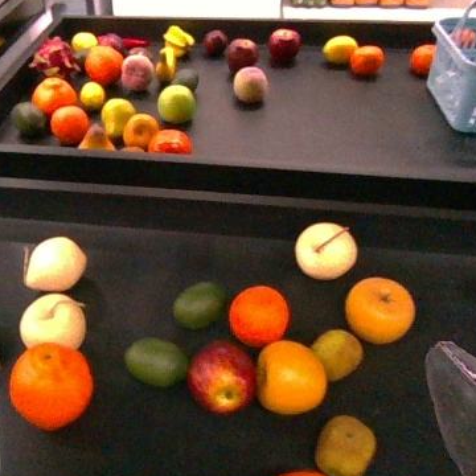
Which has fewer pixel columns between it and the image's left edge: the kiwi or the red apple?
The red apple.
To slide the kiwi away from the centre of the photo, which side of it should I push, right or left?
Left.
